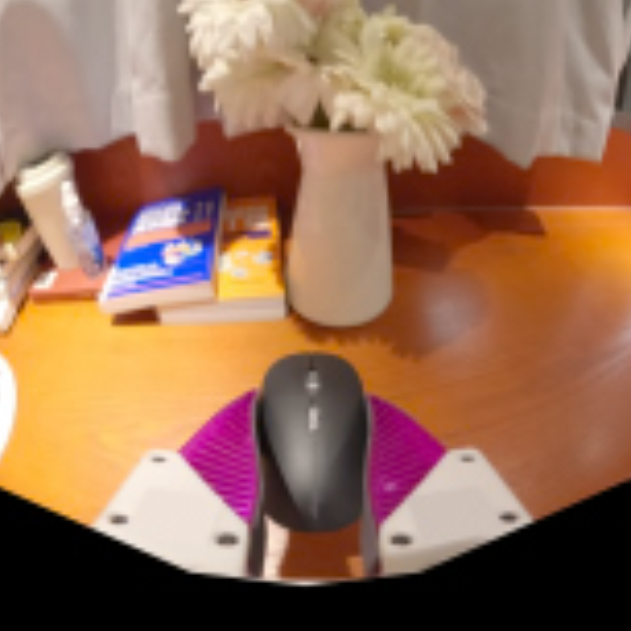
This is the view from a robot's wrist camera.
pixel <187, 381> depth estimate:
0.35 metres
pixel <175, 418> z distance from camera:
0.32 metres
depth margin pixel <249, 72> over pixel <290, 414>:
0.08 metres
depth of pixel <331, 348>:
0.39 metres
nearest pick (pixel <331, 554>, pixel <402, 2>):
Pixel <331, 554>
